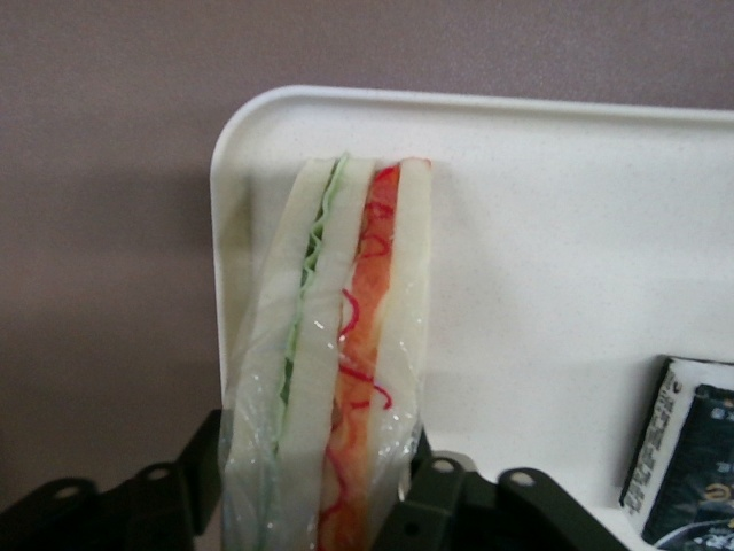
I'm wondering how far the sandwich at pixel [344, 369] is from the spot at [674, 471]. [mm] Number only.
137
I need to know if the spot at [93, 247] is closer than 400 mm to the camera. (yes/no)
yes
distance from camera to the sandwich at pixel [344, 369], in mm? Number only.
123
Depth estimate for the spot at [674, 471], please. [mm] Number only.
166
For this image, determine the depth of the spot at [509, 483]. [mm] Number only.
106
